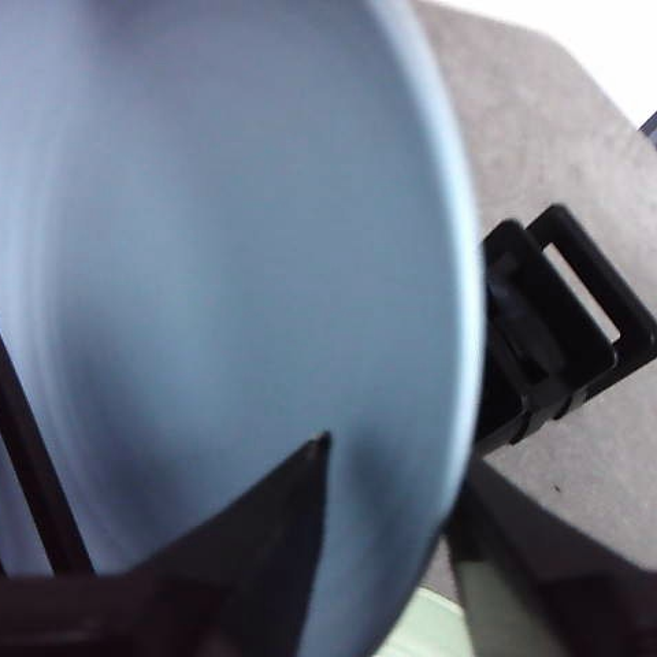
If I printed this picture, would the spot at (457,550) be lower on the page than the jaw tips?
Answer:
yes
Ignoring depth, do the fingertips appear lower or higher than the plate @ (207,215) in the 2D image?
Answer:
lower
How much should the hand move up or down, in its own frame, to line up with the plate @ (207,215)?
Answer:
up: 4.1cm
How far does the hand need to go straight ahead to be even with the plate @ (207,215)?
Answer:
5.4cm
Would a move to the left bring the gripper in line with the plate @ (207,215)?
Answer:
yes
